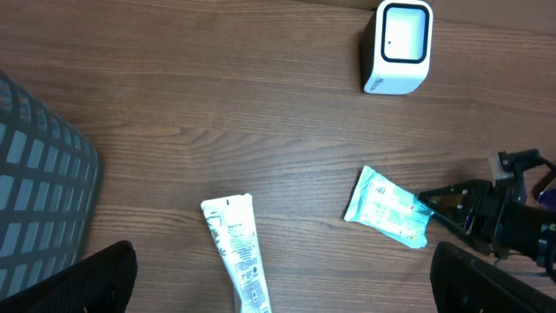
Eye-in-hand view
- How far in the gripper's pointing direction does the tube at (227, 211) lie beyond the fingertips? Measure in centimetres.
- 24.2 centimetres.
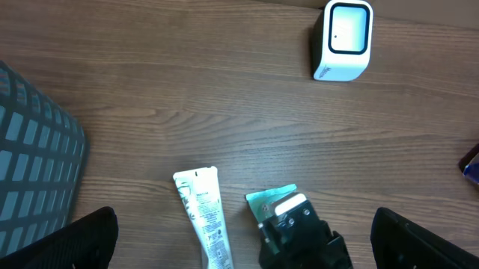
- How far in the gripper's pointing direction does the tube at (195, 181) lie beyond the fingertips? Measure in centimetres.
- 24.0 centimetres.
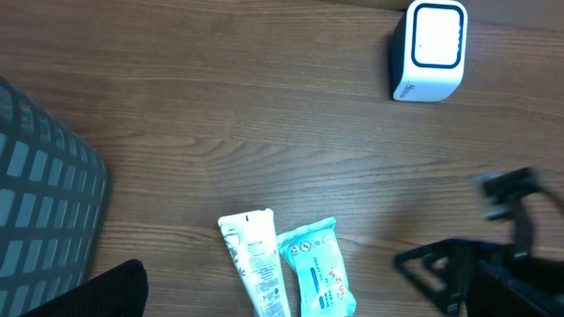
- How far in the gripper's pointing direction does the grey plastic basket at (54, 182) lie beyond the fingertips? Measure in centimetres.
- 16.3 centimetres.
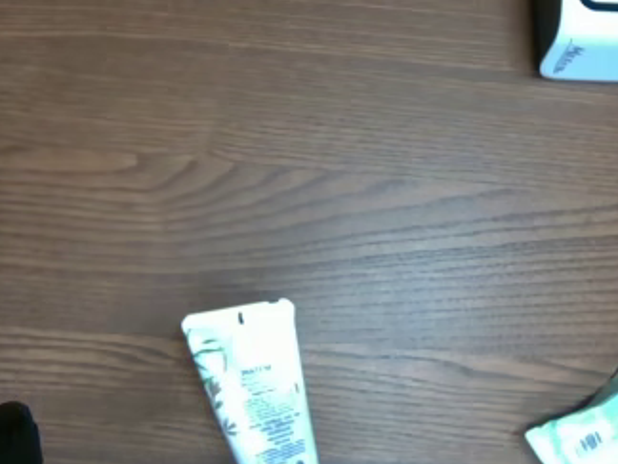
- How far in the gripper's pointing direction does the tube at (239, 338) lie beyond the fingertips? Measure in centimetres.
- 24.2 centimetres.
